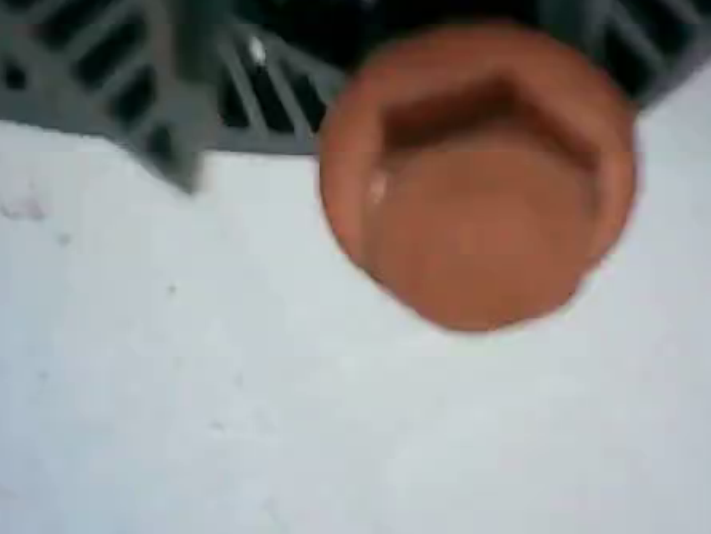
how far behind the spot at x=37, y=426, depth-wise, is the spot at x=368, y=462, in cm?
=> approximately 4.2 centimetres
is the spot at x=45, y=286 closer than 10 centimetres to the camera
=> nope
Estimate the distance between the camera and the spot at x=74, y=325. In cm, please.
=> approximately 25.1 centimetres
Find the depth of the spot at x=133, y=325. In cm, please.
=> approximately 26.0 centimetres
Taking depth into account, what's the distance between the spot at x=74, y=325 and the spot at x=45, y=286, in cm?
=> approximately 1.7 centimetres
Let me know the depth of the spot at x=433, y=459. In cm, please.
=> approximately 28.9 centimetres
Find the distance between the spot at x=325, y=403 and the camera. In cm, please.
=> approximately 27.9 centimetres
